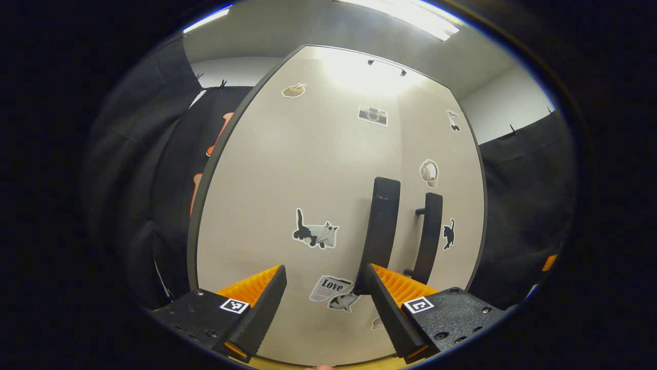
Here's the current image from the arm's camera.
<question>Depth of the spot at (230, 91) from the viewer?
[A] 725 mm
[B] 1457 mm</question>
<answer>A</answer>
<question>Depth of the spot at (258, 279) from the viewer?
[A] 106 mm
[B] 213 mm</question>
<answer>A</answer>
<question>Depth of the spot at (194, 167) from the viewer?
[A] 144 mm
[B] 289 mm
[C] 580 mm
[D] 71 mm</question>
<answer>C</answer>
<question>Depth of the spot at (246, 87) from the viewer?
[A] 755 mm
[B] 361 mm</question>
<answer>A</answer>
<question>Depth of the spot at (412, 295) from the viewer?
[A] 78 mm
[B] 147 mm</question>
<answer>A</answer>
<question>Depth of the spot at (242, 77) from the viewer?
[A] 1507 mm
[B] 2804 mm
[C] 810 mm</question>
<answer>C</answer>
